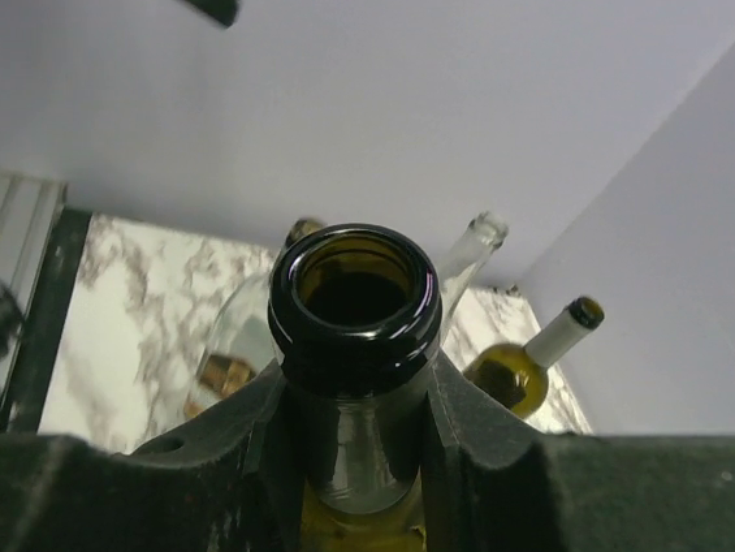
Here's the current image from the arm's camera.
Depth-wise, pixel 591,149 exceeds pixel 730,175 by 105 millimeters.
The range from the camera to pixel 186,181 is 664 millimeters.
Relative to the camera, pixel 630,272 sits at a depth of 760 millimeters.
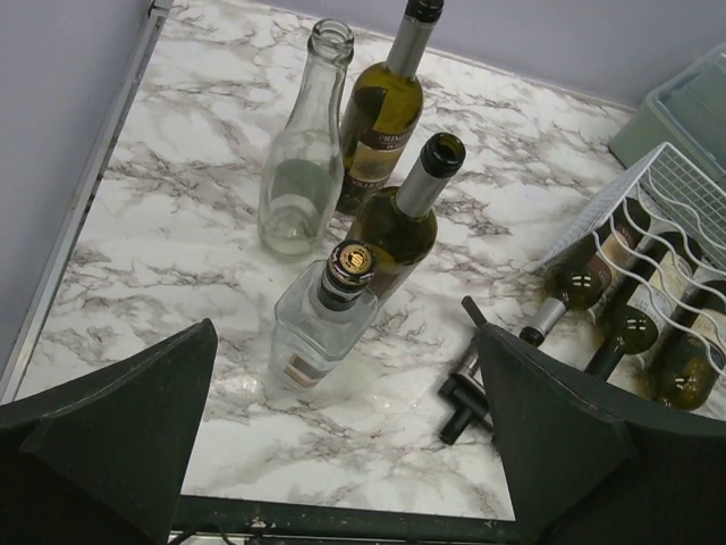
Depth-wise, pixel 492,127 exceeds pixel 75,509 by 652 millimeters.
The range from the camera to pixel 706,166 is 658 millimeters.
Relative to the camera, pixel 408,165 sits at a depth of 656 millimeters.
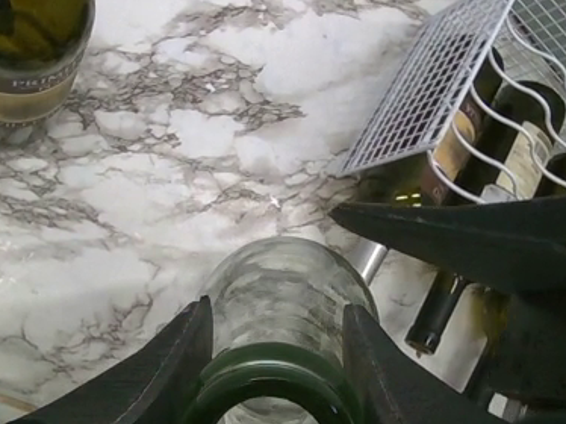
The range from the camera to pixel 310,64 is 560 millimeters.
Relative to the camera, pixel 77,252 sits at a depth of 453 millimeters.
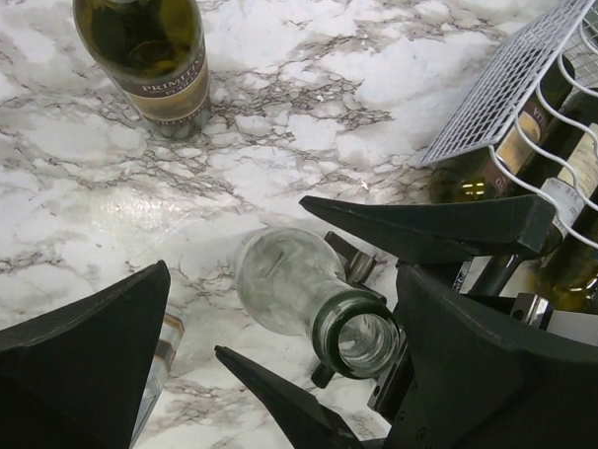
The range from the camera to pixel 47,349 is 78 millimeters.
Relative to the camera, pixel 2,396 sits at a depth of 66 millimeters.
